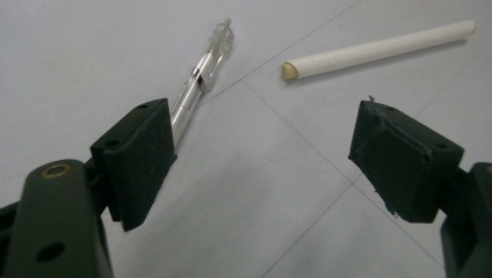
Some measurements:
true width of the white stick: 1.2 centimeters
camera-to-white stick distance: 16.7 centimeters
